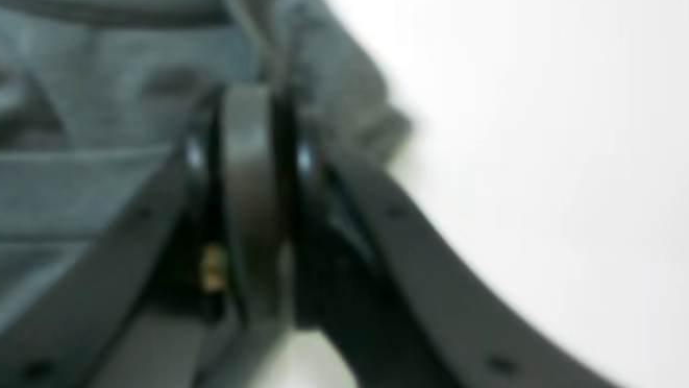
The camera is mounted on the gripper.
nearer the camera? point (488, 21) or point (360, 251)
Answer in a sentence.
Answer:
Between point (488, 21) and point (360, 251), the one more in the foreground is point (360, 251).
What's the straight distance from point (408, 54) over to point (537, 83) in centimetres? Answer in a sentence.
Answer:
Measured point to point, point (408, 54) and point (537, 83) are 3.3 cm apart.
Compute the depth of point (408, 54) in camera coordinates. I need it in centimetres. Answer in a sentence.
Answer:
From the viewpoint of this photo, point (408, 54) is 15.1 cm away.
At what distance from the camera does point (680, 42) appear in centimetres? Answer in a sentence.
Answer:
From where the picture was taken, point (680, 42) is about 14.9 cm away.
